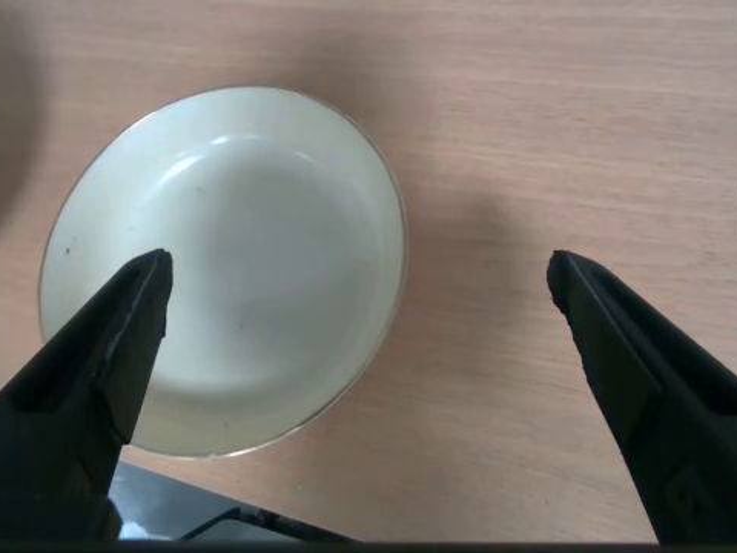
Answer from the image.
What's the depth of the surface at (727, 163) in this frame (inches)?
around 8.7 inches
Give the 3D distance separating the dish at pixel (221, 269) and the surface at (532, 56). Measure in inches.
around 7.3 inches
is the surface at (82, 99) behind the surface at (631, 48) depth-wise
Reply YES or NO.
YES
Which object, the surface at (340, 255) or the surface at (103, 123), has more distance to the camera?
the surface at (103, 123)
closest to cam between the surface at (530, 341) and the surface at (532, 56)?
the surface at (530, 341)
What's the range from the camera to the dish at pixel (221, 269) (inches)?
around 9.0 inches
